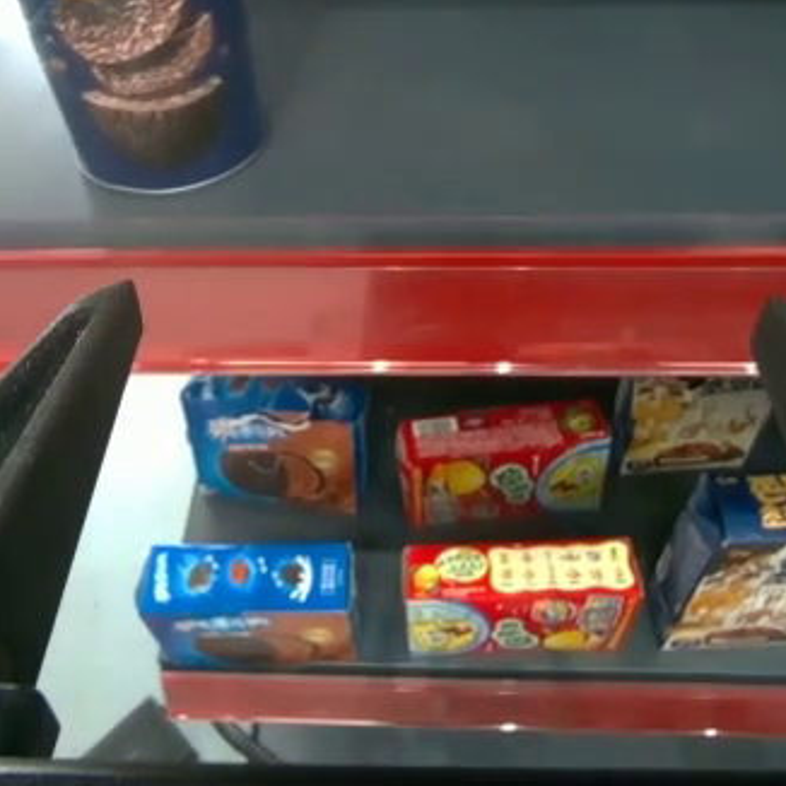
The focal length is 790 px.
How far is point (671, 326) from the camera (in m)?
0.246
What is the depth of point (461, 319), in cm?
24.6
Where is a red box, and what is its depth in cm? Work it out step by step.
Position in the image: (497, 594)
Edge pixels: (406, 599), (642, 593)
Apparent size = sqrt((642 - 406)^2 + (599 - 593)^2) = 236 px
Real size: about 14.0 cm
Distance = focal length * real size / apparent size = 790 * 14.0 / 236 = 46.9 cm
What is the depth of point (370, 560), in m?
0.542
